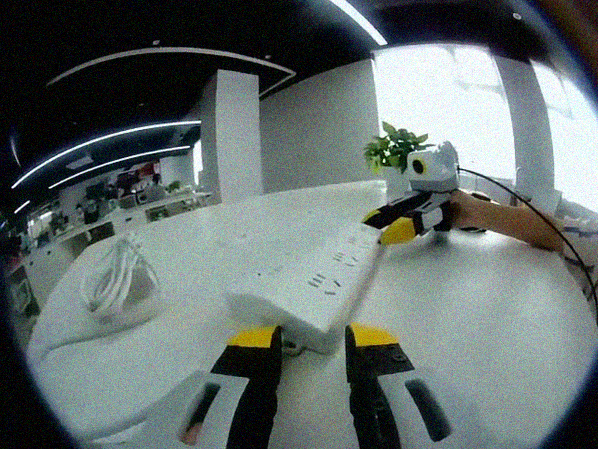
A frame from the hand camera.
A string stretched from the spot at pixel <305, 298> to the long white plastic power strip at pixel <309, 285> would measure 1.4 cm.
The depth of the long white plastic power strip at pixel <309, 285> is 13.0 cm.
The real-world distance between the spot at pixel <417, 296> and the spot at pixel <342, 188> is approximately 93.1 cm.
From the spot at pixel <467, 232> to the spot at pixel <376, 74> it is 306.5 cm.
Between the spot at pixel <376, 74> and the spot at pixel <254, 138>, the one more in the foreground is the spot at pixel <376, 74>.
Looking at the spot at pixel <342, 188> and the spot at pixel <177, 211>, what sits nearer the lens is the spot at pixel <342, 188>.
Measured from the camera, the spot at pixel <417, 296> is 16.4 cm away.
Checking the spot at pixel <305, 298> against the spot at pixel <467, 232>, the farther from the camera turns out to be the spot at pixel <467, 232>.
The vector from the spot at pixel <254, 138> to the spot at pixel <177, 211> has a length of 173.7 cm.
